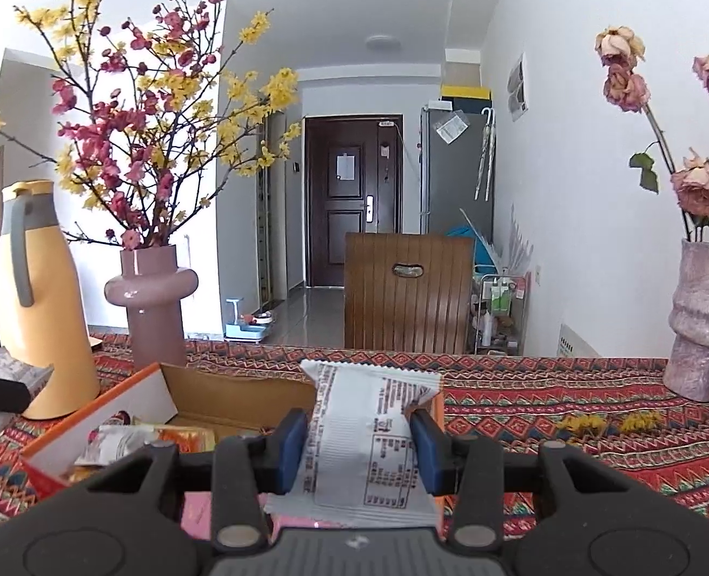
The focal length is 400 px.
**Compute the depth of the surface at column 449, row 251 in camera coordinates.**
1.17m.

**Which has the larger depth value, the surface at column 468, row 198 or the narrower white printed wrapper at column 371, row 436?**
The surface at column 468, row 198.

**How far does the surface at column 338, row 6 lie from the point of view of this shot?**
2.68m.

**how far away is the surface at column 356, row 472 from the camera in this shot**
0.11m.

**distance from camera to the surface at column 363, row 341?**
1.25m.

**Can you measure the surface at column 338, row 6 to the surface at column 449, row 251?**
2.69m.

